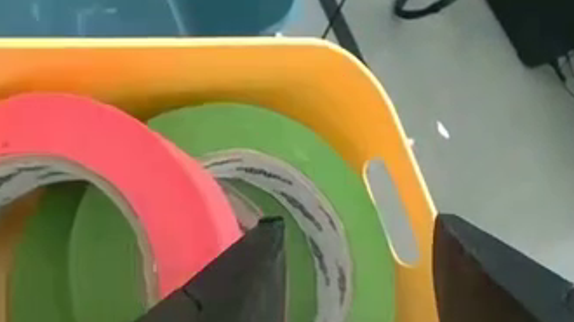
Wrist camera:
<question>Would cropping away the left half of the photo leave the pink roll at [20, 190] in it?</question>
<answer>no</answer>
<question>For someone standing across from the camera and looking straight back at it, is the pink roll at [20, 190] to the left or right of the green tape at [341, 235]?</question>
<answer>right</answer>
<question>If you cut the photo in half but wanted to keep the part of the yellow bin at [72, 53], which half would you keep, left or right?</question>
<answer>left</answer>
